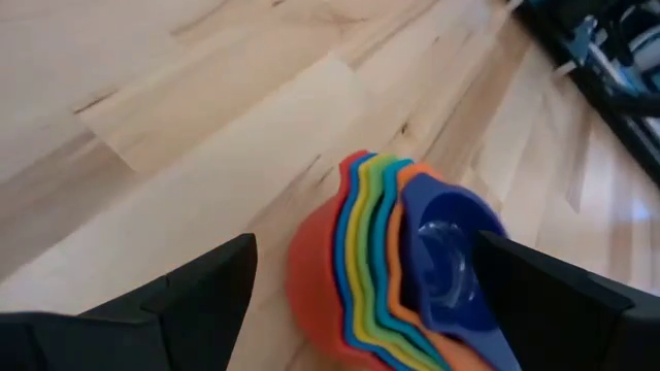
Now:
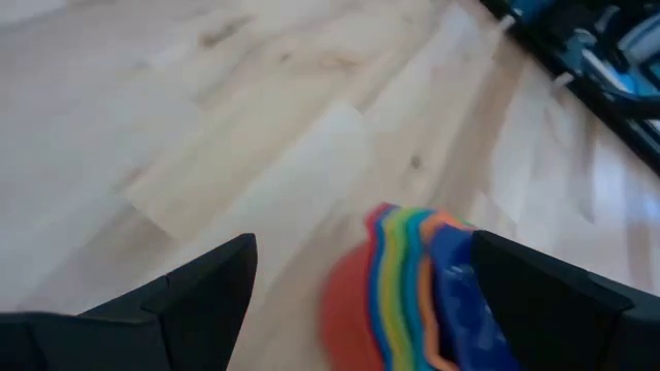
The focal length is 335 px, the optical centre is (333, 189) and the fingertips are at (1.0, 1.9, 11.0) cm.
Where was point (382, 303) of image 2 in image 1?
[347, 247]
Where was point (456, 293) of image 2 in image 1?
[427, 248]
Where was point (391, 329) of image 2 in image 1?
[354, 274]
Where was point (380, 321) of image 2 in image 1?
[343, 264]
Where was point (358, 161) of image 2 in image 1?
[344, 118]
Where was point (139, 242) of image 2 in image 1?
[97, 170]
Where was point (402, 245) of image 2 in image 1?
[376, 190]
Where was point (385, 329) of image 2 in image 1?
[347, 273]
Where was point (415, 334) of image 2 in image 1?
[380, 282]
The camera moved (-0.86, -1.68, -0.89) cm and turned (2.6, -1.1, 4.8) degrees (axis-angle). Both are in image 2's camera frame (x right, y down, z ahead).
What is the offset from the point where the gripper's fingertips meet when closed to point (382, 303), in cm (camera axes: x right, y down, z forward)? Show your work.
Same point in image 1: (347, 247)
Lens distortion: small
Without the rotation = (347, 247) rotated by (-2.6, 1.1, -4.8) degrees = (359, 261)
Shift in y = 261 - 303 = -42 px
Pixels from centre = 261 - 189 = 72 px
Depth = (focal length · move down - pixels from centre · move ahead) / shift = (335 · (-1.68) - 72 · (-0.89)) / (-42) = (-562.8 - (-64.08)) / (-42) = -498.72 / (-42) = 11.9 cm
Right of the camera = (x - centre x) · depth / focal length = (382 - 333) · 11.9 / 335 = 1.7 cm
Down from the camera = (y - centre y) · depth / focal length = (303 - 189) · 11.9 / 335 = 4.0 cm
From the fingertips = (right, down, depth) - fingertips = (1.7, 4.0, 11.9) - (1.0, 1.9, 11.0) = (0.7, 2.1, 0.9) cm
Between the fingers? no
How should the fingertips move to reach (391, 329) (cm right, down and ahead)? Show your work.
Same point in image 1: (354, 274)
Lens distortion: small
Without the rotation = (354, 274) rotated by (-2.6, 1.1, -4.8) degrees = (369, 288)
Shift in y = 288 - 329 = -41 px
Pixels from centre = 288 - 189 = 99 px
Depth = (focal length · move down - pixels from centre · move ahead) / shift = (335 · (-1.68) - 99 · (-0.89)) / (-41) = (-562.8 - (-88.11)) / (-41) = -474.69 / (-41) = 11.6 cm
Right of the camera = (x - centre x) · depth / focal length = (391 - 333) · 11.6 / 335 = 2.0 cm
Down from the camera = (y - centre y) · depth / focal length = (329 - 189) · 11.6 / 335 = 4.8 cm
From the fingertips = (right, down, depth) - fingertips = (2.0, 4.8, 11.6) - (1.0, 1.9, 11.0) = (1.0, 2.9, 0.6) cm
Between the fingers? no
